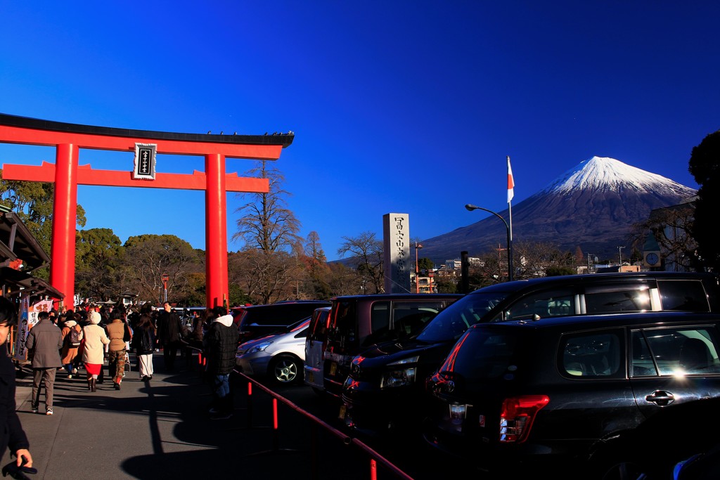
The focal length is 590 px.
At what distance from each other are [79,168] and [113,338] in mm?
16733

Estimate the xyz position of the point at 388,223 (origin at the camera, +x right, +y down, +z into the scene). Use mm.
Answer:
(1256, -713, 25922)

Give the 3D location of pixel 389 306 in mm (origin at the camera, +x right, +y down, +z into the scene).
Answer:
(452, 999, 8883)

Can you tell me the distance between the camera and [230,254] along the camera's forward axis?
67.6m

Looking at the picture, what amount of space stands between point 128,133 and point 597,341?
91.6ft

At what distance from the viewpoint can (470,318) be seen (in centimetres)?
708

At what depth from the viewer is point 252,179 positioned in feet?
99.6

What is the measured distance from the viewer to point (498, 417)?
3.99 m

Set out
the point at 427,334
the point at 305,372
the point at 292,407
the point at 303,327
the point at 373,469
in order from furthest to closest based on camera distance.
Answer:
the point at 303,327, the point at 305,372, the point at 427,334, the point at 292,407, the point at 373,469

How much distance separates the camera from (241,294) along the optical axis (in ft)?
158

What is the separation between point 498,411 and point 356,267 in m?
50.9

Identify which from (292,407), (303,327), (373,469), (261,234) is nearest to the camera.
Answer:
(373,469)

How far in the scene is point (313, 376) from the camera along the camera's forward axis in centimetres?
993

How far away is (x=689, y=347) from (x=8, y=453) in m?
7.55

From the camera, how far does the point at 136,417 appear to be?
9.99m

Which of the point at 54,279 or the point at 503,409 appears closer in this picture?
the point at 503,409

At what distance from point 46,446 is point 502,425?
6571 millimetres

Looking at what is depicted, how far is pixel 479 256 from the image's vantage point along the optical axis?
71.1m

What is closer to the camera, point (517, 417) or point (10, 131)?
point (517, 417)

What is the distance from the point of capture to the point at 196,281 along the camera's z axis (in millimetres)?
62125

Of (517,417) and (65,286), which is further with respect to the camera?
(65,286)

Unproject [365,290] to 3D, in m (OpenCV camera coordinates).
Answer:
(0.42, 4.06, 47.09)

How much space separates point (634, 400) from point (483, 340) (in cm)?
116
